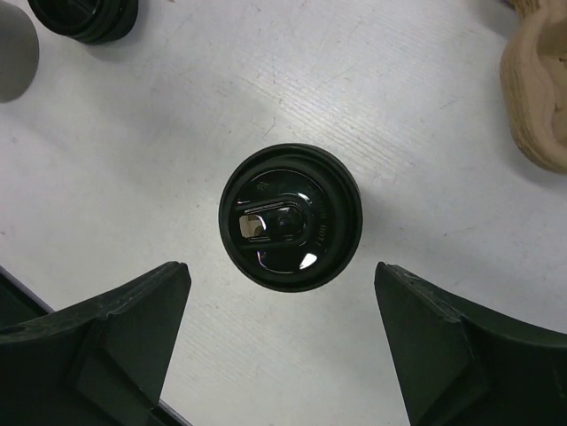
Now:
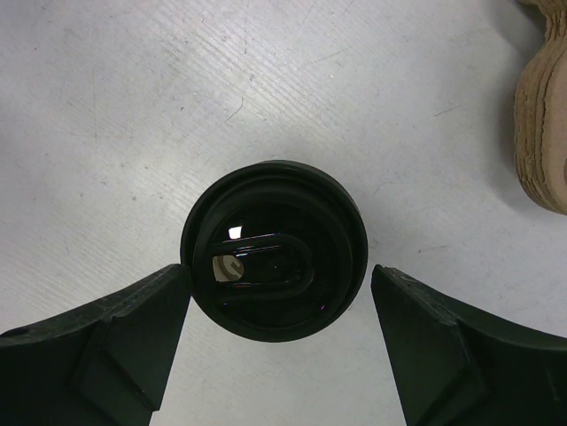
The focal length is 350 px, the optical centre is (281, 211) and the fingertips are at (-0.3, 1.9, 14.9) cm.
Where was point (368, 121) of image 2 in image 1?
[379, 121]
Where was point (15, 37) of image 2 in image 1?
[121, 101]
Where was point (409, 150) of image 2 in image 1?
[421, 141]
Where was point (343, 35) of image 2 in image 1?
[349, 57]
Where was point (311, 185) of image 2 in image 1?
[313, 160]
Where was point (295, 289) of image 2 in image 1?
[297, 240]
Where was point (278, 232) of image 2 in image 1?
[284, 193]
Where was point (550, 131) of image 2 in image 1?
[527, 95]
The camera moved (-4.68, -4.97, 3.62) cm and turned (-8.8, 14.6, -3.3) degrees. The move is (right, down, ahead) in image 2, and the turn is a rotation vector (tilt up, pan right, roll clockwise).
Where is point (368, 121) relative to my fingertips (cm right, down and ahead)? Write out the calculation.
Match in image 1: (379, 121)
Lens distortion: small
Without the rotation = (379, 121) rotated by (8.8, -14.6, 3.3) degrees = (296, 69)
Shift in x = 296 - 368 = -72 px
Pixels from centre = 296 - 281 = 15 px
Depth = (focal length * move right - pixels from centre * move ahead) / shift = (350 * (-4.68) - 15 * 3.62) / (-72) = (-1638 - 54.3) / (-72) = -1692.3 / (-72) = 23.5 cm
Right of the camera = (x - centre x) * depth / focal length = (368 - 281) * 23.5 / 350 = 5.8 cm
Down from the camera = (y - centre y) * depth / focal length = (121 - 211) * 23.5 / 350 = -6.0 cm
From the fingertips = (right, down, depth) - fingertips = (5.8, -6.0, 23.5) - (-0.3, 1.9, 14.9) = (6.1, -7.9, 8.6) cm
Between the fingers? no
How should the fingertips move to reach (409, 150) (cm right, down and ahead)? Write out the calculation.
Match in image 1: (421, 141)
Lens distortion: small
Without the rotation = (421, 141) rotated by (8.8, -14.6, 3.3) degrees = (334, 95)
Shift in x = 334 - 409 = -75 px
Pixels from centre = 334 - 281 = 53 px
Depth = (focal length * move right - pixels from centre * move ahead) / shift = (350 * (-4.68) - 53 * 3.62) / (-75) = (-1638 - 191.86) / (-75) = -1829.86 / (-75) = 24.4 cm
Right of the camera = (x - centre x) * depth / focal length = (409 - 281) * 24.4 / 350 = 8.9 cm
Down from the camera = (y - centre y) * depth / focal length = (150 - 211) * 24.4 / 350 = -4.3 cm
From the fingertips = (right, down, depth) - fingertips = (8.9, -4.3, 24.4) - (-0.3, 1.9, 14.9) = (9.2, -6.2, 9.5) cm
Between the fingers? no
